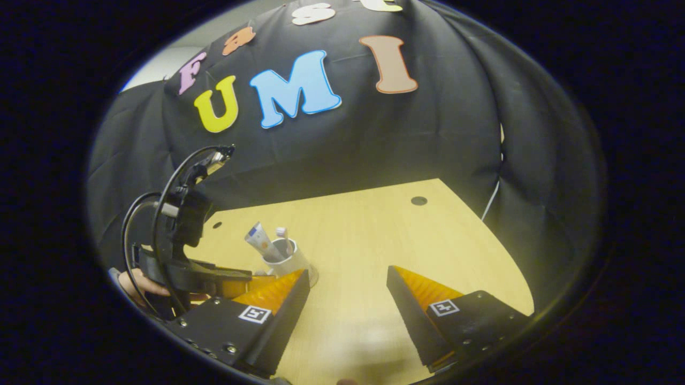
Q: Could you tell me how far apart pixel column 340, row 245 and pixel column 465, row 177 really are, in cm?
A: My estimate is 57.6 cm.
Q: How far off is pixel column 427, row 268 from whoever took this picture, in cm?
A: Roughly 29.0 cm.
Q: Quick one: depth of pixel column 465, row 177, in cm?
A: It's about 56.9 cm away.
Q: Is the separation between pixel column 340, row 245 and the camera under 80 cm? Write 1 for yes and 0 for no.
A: 1
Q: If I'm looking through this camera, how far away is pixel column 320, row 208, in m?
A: It's 0.602 m away.
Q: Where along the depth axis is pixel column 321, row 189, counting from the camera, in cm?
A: 70.9 cm.
